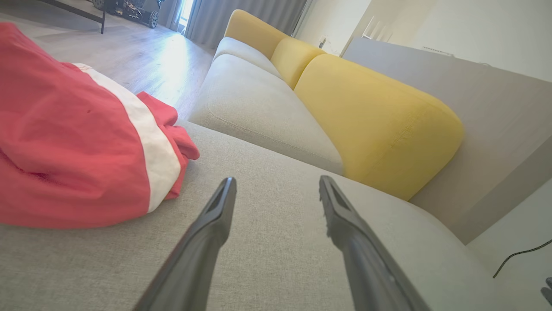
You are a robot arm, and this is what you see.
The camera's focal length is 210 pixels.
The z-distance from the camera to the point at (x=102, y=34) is 165cm.
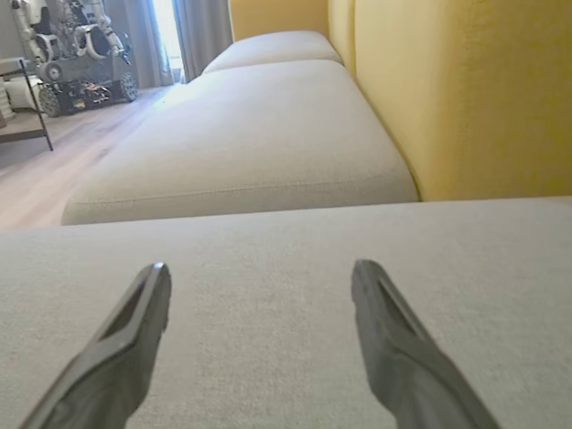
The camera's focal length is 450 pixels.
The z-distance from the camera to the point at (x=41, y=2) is 340cm.
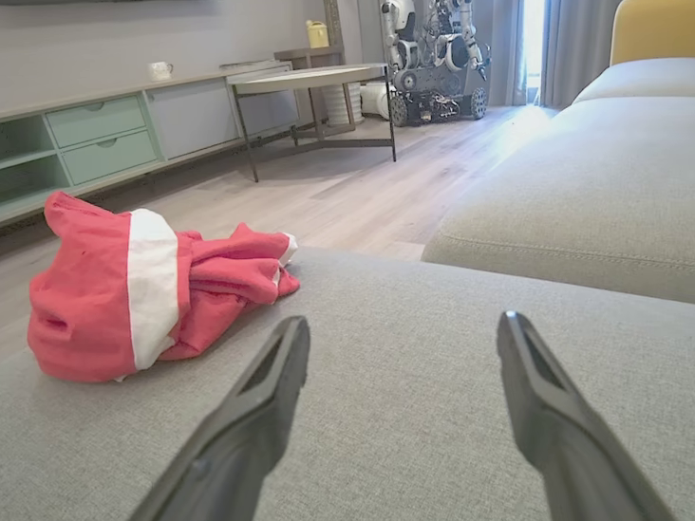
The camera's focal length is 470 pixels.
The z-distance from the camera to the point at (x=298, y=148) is 290cm.
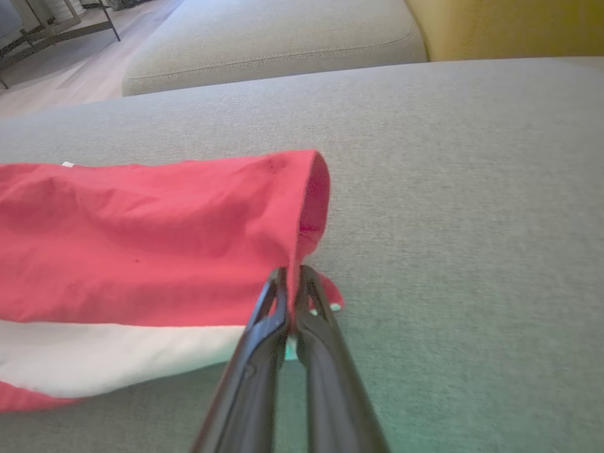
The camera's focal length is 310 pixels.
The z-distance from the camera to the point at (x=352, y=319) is 16cm.
